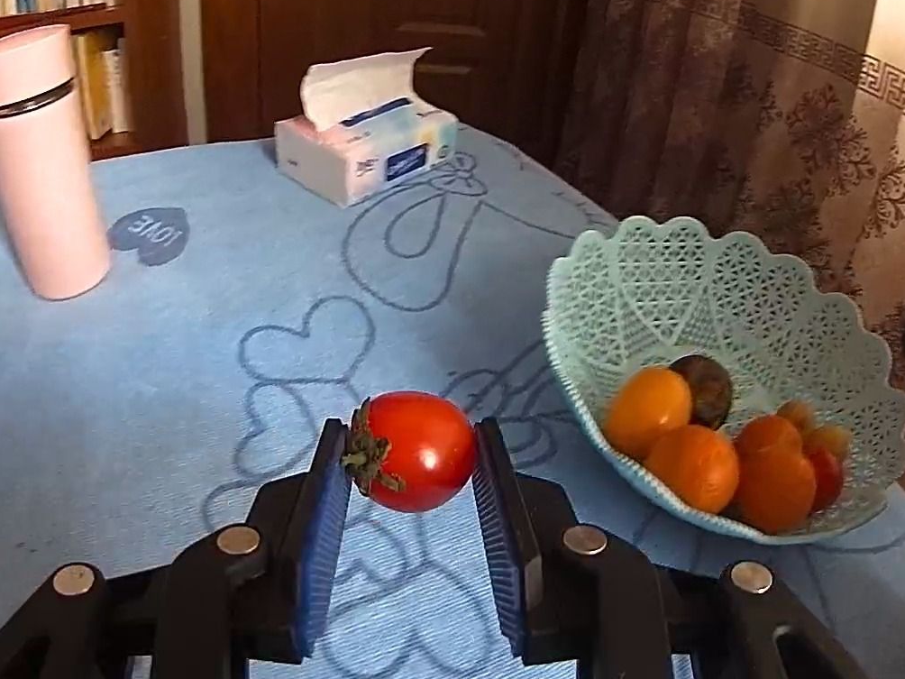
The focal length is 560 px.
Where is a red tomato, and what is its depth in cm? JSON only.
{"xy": [422, 452], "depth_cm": 10.7}
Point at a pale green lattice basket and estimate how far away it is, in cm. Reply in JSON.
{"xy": [733, 276], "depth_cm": 31.1}
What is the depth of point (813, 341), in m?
0.272
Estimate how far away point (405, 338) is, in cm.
29.8
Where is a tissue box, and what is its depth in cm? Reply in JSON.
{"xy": [368, 145], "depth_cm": 39.6}
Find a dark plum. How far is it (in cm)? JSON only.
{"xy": [706, 389], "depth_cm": 24.1}
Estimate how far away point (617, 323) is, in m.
0.303
